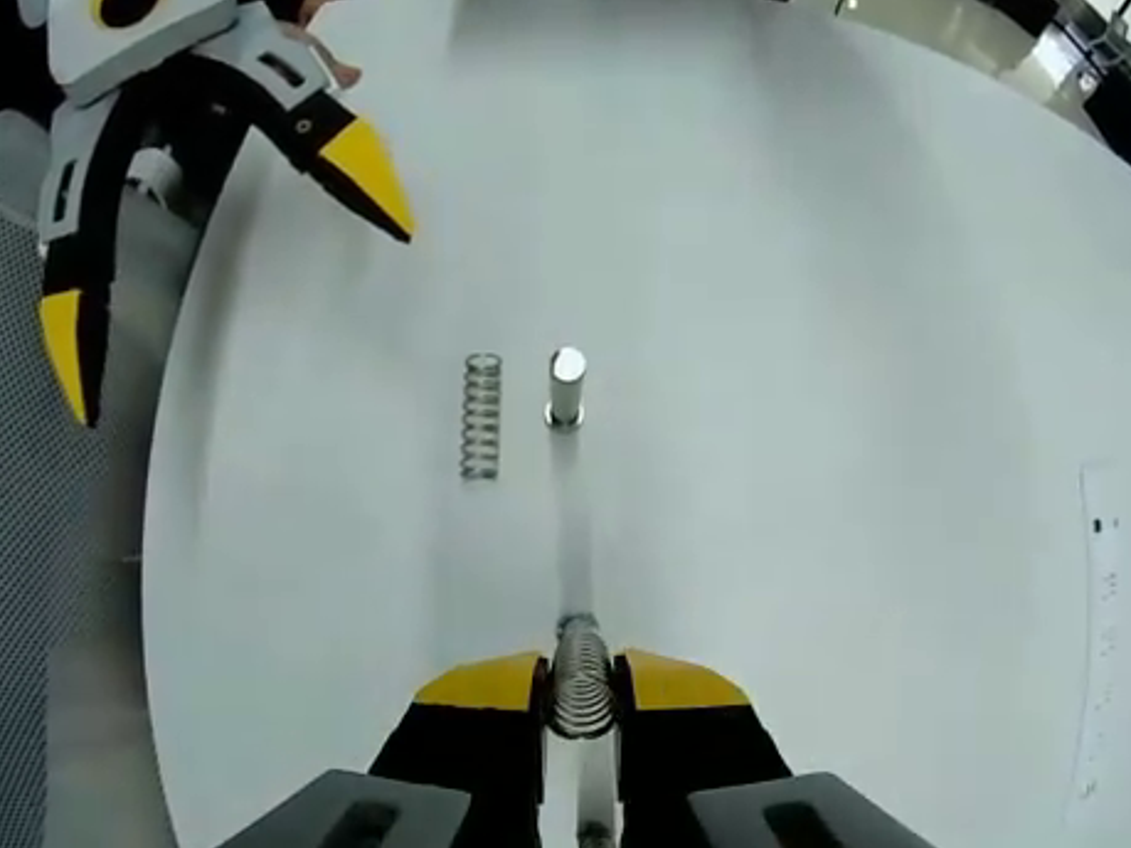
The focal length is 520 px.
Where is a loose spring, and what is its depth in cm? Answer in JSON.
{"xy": [484, 417], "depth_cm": 22.4}
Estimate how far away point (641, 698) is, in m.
0.087
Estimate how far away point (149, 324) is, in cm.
23.2
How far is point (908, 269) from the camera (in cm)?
25.7
